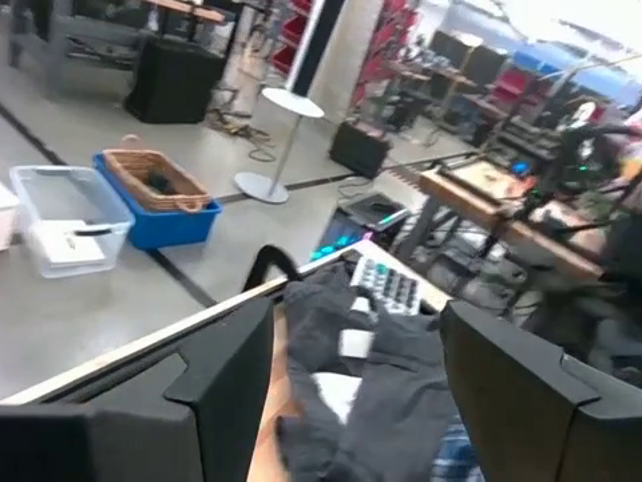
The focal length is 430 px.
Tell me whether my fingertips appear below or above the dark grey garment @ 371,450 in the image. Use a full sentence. In the image, the fingertips are above the dark grey garment @ 371,450.
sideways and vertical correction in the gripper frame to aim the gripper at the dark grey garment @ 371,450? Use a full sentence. Aligning the claw with the dark grey garment @ 371,450 in the gripper's own frame takes 4.2 centimetres to the right and 31.8 centimetres down.
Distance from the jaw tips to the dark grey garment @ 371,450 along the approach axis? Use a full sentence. The along-axis distance from the fingertips to the dark grey garment @ 371,450 works out to 27.1 centimetres.
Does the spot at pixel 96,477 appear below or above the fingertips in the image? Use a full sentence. The spot at pixel 96,477 appears below the fingertips in the image.
